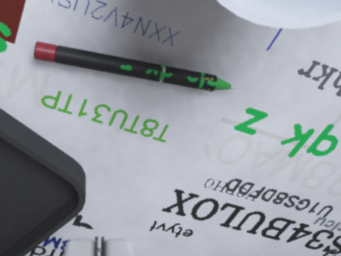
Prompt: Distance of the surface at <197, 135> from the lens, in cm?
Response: Depth: 31.3 centimeters.

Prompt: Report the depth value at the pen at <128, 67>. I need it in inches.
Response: The depth is 10.3 inches.

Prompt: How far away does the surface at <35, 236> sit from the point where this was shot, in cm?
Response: Approximately 33.2 centimeters.

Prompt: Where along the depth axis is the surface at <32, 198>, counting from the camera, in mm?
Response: It's roughly 324 millimeters from the lens.

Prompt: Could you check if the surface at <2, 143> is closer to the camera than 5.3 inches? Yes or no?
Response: No

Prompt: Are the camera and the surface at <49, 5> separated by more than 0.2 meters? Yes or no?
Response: Yes

